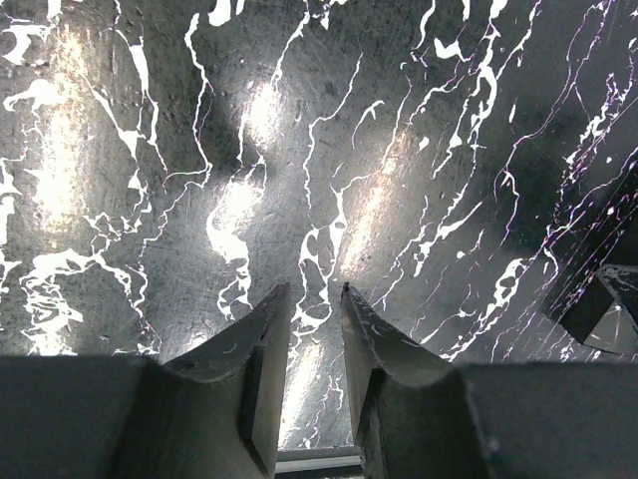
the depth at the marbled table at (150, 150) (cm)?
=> around 17.5 cm
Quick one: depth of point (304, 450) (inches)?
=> around 12.6 in
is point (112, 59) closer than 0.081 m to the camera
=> no
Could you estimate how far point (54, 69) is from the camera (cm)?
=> around 15.0 cm
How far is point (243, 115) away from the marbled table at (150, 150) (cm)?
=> around 4.5 cm
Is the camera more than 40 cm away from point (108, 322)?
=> no
